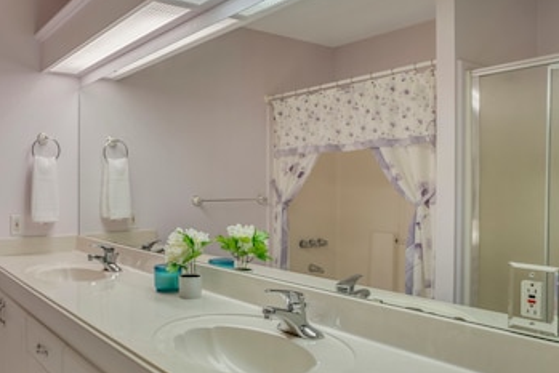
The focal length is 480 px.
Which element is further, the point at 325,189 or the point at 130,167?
the point at 130,167

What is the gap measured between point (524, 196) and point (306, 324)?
0.62 m

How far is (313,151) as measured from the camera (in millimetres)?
1645

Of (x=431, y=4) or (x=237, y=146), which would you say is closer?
(x=431, y=4)

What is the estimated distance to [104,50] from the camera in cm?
233

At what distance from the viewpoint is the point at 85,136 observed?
2.74 m

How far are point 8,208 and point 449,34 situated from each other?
2391 mm

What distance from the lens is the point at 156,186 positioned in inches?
91.6

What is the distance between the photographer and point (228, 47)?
192cm

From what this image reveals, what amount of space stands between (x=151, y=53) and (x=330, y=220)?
3.95 ft

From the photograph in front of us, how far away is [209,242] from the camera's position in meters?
1.88

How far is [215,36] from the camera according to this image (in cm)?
195

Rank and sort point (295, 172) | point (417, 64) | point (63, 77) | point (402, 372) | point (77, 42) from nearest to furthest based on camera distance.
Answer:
point (402, 372) < point (417, 64) < point (295, 172) < point (77, 42) < point (63, 77)

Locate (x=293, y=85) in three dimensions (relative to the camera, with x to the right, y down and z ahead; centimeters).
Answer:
(4, -35, 168)

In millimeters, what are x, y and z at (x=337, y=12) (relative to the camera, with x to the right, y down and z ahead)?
(170, -547, 1557)

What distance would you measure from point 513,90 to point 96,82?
2212 millimetres

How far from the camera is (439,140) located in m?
1.34

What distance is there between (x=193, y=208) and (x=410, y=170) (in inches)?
40.0

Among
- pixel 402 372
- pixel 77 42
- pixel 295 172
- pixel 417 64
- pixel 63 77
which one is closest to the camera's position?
pixel 402 372

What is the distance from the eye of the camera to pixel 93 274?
2.33 metres

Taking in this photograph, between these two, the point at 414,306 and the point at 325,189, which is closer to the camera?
the point at 414,306

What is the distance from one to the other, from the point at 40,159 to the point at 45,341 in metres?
1.26

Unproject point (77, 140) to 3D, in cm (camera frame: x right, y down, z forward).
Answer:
(-124, -29, 280)
